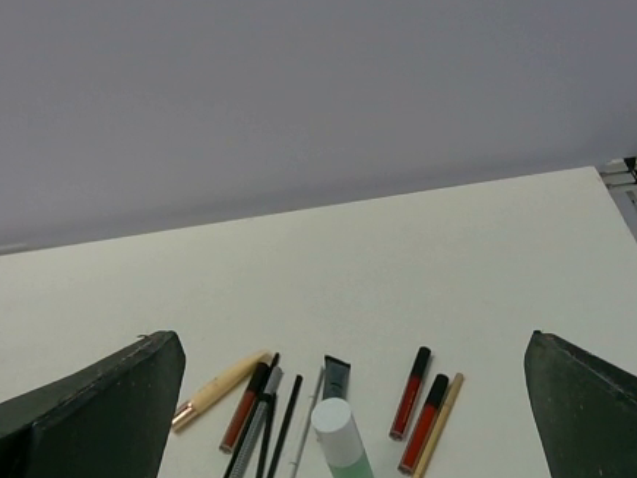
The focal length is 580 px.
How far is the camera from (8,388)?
0.691 metres

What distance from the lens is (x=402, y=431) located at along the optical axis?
1.648 ft

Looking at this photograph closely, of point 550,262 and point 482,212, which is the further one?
point 482,212

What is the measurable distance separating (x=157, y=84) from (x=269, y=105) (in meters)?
0.150

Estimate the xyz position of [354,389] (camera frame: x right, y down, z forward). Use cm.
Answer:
(3.5, 14.8, 56.0)

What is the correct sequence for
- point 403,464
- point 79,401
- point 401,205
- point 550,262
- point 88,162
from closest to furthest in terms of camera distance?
point 79,401, point 403,464, point 550,262, point 401,205, point 88,162

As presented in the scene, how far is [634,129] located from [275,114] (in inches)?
19.09

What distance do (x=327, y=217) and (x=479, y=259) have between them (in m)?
0.236

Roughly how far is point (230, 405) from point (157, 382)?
18.74 inches

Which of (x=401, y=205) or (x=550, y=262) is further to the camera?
(x=401, y=205)

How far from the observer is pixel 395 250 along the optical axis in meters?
0.716

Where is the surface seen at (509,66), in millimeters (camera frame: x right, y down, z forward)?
(240, -217, 719)

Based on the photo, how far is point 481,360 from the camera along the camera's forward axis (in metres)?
0.549

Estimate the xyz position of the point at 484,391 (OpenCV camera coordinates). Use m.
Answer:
(0.154, 0.141, 0.521)

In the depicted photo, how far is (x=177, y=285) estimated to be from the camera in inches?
30.40

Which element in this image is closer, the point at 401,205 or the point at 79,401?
the point at 79,401

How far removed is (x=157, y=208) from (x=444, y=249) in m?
0.459

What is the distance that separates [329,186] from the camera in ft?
2.802

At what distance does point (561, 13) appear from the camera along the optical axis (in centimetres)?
67.5

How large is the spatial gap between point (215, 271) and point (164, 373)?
644 millimetres

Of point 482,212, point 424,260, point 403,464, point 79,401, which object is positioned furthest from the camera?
point 482,212

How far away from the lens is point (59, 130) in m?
0.835

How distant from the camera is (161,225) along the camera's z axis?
927 mm
